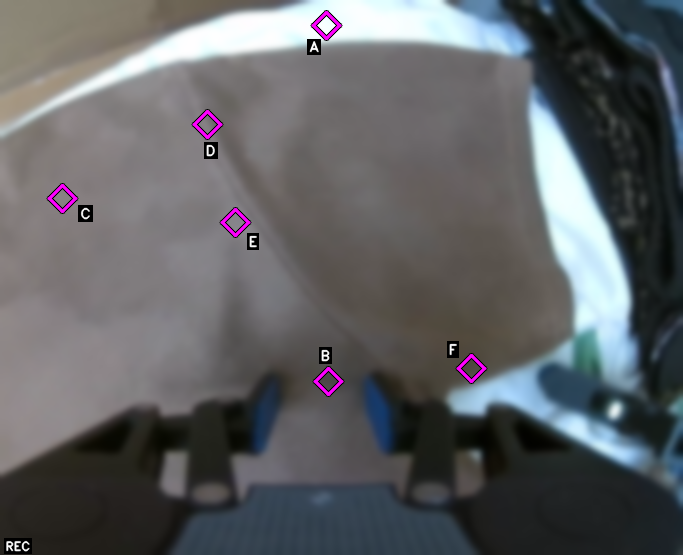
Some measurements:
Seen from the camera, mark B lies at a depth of 14.9 centimetres.
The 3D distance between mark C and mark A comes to 16.4 centimetres.
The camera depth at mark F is 16.6 centimetres.
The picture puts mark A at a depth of 17.7 centimetres.
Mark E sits 15.2 centimetres from the camera.
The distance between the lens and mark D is 15.6 centimetres.
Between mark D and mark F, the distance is 16.7 centimetres.
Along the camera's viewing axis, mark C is 13.1 centimetres out.
